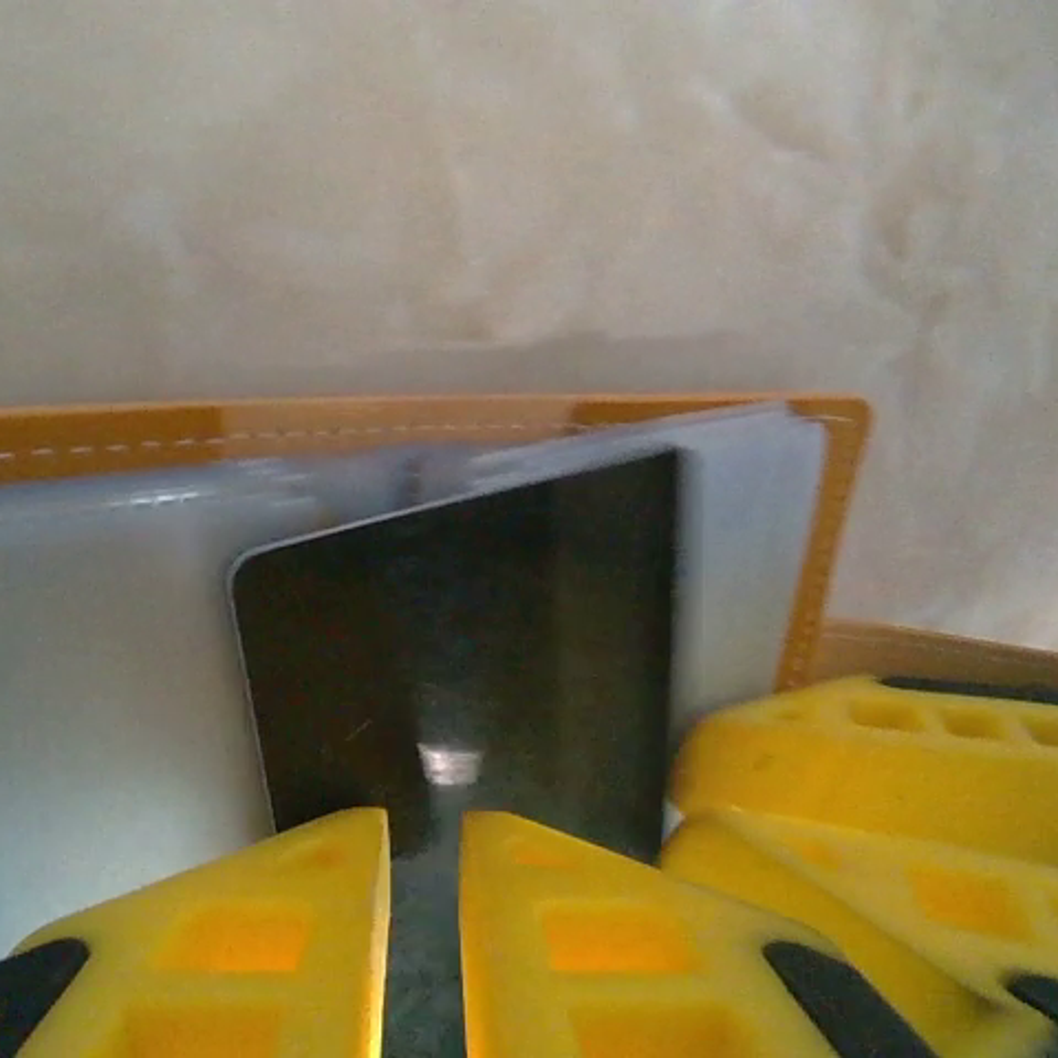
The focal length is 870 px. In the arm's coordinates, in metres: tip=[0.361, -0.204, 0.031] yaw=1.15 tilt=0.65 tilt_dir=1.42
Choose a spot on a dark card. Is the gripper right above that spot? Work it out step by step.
Dark card: pixel (477, 640)
Going straight down, the gripper lands at: (399, 830)
Gap right in the picture ≈ 0.009 m
Gap up in the picture ≈ 0.021 m
Picture right, in the arm's axes = (cos(yaw), sin(yaw)) = (cos(1.15), sin(1.15)) = (0.408, 0.913)
Picture up, in the arm's axes = (-sin(yaw), cos(yaw)) = (-0.913, 0.408)
Move = gap right × picture right + gap up × picture up = 0.009 × (0.408, 0.913) + 0.021 × (-0.913, 0.408) = (-0.016, 0.017) m
Goal = tip + move = (0.361, -0.204) + (-0.016, 0.017) = (0.345, -0.187) m
Distance to move = √((-0.016)² + 0.017²) = 0.023 m
Lined up (within 0.02 m)? 0.023 ≥ 0.02, so no
